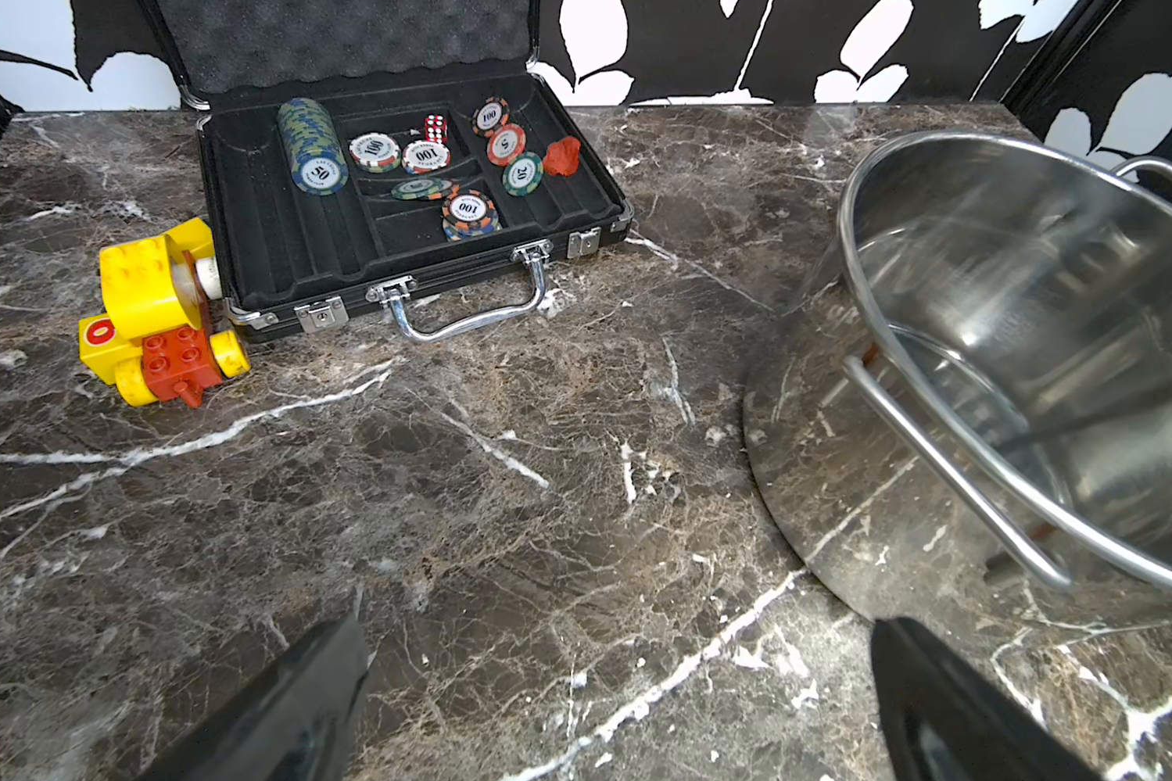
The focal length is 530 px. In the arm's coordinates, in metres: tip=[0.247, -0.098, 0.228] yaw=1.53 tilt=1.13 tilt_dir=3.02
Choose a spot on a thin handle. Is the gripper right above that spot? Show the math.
Thin handle: pixel (1021, 546)
Spot straight below the gripper: (544, 728)
Error right in the picture ≈ 0.159 m
Error up in the picture ≈ 0.043 m
Picture right, in the arm's axes = (cos(yaw), sin(yaw)) = (cos(1.53), sin(1.53)) = (0.041, 0.999)
Picture up, in the arm's axes = (-sin(yaw), cos(yaw)) = (-0.999, 0.041)
Move = error right × picture right + error up × picture up = 0.159 × (0.041, 0.999) + 0.043 × (-0.999, 0.041) = (-0.036, 0.161) m
Goal = tip + move = (0.247, -0.098) + (-0.036, 0.161) = (0.211, 0.063) m
Length of the move = √((-0.036)² + 0.161²) = 0.165 m
Lined up (within 0.02 m)? 0.165 ≥ 0.02, so no
